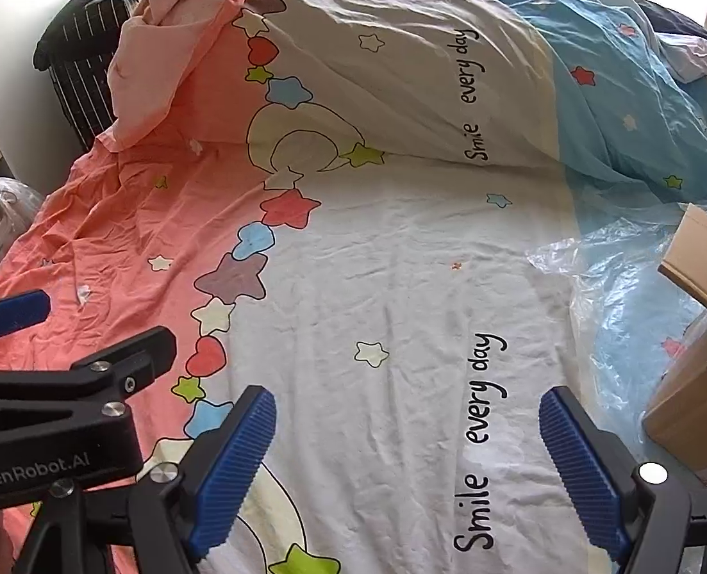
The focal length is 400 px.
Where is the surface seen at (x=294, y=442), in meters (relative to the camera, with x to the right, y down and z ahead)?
(-0.055, 0.137, 0.329)

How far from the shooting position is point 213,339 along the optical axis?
401mm

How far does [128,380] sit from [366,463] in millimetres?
247

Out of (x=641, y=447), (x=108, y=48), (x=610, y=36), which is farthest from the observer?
(x=108, y=48)

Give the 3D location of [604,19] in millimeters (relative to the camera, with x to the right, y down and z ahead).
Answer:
(355, -404, 392)

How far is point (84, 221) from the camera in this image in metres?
0.526

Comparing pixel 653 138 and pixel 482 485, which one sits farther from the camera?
pixel 653 138

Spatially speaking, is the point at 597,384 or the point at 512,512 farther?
the point at 597,384

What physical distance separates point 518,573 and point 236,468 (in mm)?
287

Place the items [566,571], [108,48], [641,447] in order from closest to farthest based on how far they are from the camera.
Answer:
1. [566,571]
2. [641,447]
3. [108,48]

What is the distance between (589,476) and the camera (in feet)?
0.237

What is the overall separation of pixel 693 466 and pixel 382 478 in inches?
11.98

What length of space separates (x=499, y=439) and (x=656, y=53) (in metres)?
0.640

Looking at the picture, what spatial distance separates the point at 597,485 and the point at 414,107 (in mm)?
509

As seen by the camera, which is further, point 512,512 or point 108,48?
point 108,48

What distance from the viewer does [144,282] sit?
43.8 cm

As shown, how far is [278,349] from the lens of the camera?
38.7 cm

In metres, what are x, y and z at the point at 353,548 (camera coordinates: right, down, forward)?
(-0.007, 0.211, 0.269)

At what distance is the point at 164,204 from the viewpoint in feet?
1.735

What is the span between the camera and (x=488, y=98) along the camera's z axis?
0.453 metres

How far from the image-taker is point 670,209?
0.387 m

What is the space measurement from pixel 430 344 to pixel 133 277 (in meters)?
0.365

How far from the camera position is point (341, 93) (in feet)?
1.650
